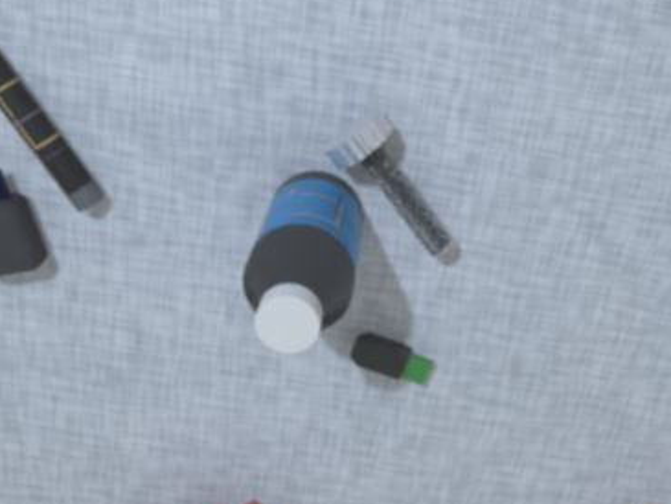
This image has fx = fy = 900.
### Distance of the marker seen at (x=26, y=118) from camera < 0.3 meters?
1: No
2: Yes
1

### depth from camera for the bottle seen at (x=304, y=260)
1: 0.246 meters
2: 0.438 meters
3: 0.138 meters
2

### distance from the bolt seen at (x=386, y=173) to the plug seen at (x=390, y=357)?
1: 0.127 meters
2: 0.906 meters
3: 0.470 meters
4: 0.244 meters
1

